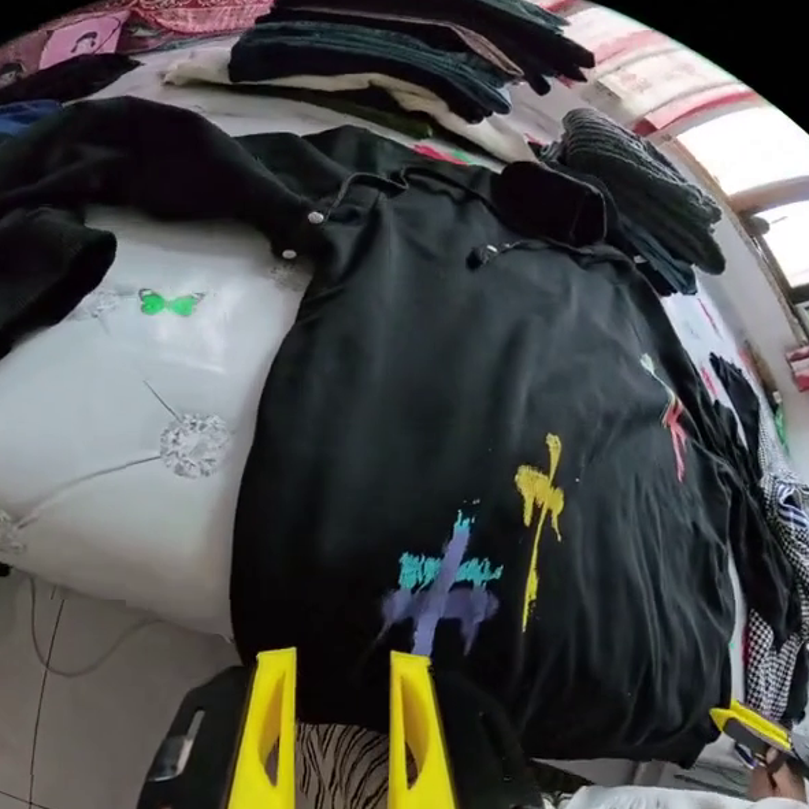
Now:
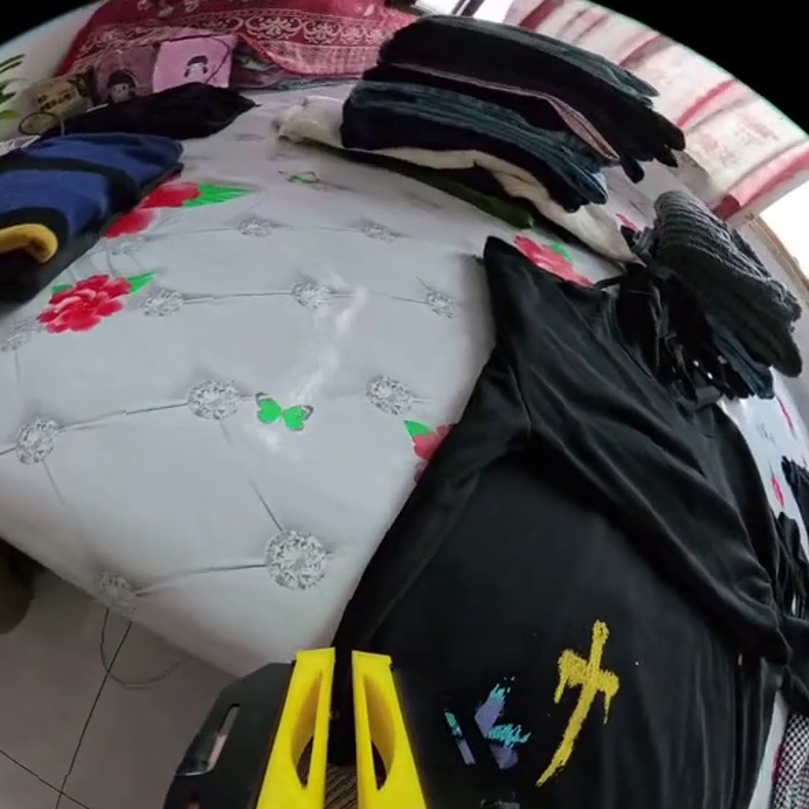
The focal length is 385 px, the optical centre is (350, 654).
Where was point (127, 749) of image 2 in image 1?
[85, 743]
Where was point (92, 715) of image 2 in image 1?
[42, 716]
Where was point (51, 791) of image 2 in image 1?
[21, 805]
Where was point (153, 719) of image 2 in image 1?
[104, 705]
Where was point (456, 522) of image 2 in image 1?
[379, 382]
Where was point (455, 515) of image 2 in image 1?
[376, 375]
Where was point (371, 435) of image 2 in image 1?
[271, 312]
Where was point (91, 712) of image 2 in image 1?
[40, 713]
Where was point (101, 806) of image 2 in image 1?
out of view
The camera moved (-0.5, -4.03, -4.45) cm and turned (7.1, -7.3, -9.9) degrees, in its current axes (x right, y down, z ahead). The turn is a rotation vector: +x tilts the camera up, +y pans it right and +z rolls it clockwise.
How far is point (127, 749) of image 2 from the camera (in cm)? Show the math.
Match in image 1: (85, 743)
Lens distortion: too large to triangulate
Depth by eye ≈ 109.3 cm
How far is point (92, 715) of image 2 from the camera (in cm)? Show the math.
Match in image 1: (42, 716)
Lens distortion: too large to triangulate
Depth by eye ≈ 107.5 cm
